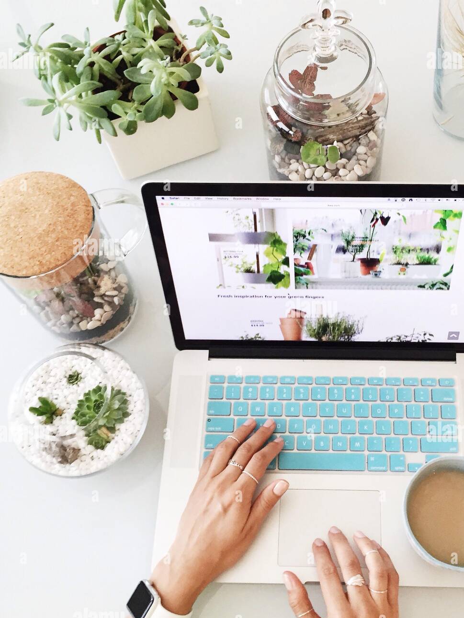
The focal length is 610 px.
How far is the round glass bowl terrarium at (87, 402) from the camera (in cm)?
78.0
